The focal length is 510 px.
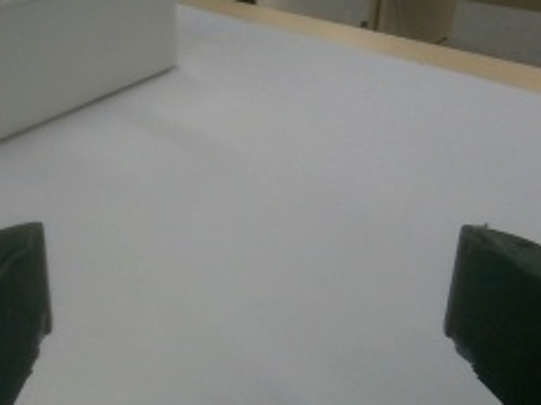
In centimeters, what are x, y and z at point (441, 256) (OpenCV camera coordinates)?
(8.3, 2.7, 26.4)

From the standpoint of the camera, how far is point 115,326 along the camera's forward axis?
0.226 m

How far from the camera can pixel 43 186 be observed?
314 mm

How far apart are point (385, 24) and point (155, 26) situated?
5.152 ft

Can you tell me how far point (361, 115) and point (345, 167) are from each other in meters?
0.069

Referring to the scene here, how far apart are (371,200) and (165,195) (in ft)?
0.396

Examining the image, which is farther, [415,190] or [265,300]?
[415,190]

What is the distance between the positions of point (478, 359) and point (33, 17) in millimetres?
344

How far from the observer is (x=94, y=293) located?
242mm

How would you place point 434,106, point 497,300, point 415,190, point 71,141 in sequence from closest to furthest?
point 497,300 < point 415,190 < point 71,141 < point 434,106

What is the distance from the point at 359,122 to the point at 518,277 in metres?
0.294

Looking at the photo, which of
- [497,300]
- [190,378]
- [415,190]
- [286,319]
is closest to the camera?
[497,300]

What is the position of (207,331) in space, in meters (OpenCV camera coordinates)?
(-0.029, 0.058, 0.225)

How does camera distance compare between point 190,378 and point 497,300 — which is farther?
point 190,378

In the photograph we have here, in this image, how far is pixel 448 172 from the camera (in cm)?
32.1

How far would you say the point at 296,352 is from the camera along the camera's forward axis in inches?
8.55

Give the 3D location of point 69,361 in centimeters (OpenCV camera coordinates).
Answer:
(-8.8, 7.0, 21.0)

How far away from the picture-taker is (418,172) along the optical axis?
0.322 metres

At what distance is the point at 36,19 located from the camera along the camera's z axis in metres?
0.334

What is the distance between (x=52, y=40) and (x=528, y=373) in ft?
1.173

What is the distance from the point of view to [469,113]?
380 mm

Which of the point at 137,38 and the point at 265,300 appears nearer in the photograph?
the point at 265,300

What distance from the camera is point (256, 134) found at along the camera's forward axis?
36.1cm
